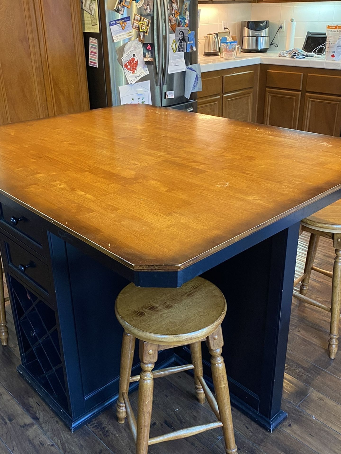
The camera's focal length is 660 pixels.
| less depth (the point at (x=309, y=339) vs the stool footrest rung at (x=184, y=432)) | stool footrest rung at (x=184, y=432) |
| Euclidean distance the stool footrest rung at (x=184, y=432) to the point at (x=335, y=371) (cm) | 83 |
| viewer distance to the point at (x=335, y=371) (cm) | 278 |
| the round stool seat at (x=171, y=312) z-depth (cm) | 217 |
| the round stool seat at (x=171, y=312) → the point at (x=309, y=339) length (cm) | 104 |
